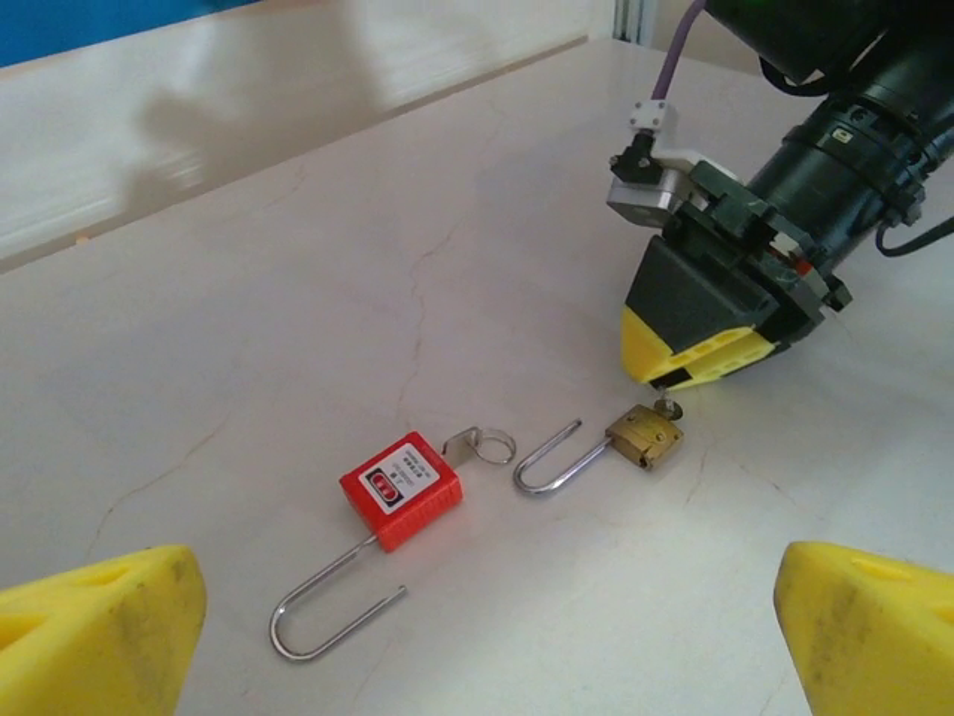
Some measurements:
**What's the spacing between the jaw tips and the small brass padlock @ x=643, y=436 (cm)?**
21.5

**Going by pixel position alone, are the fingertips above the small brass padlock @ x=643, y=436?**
no

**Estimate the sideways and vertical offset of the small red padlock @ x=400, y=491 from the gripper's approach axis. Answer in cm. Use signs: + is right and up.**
-3.8, -10.1

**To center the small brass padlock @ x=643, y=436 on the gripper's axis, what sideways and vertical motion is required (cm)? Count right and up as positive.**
8.0, -9.1

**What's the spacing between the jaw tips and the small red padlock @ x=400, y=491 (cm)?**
18.3

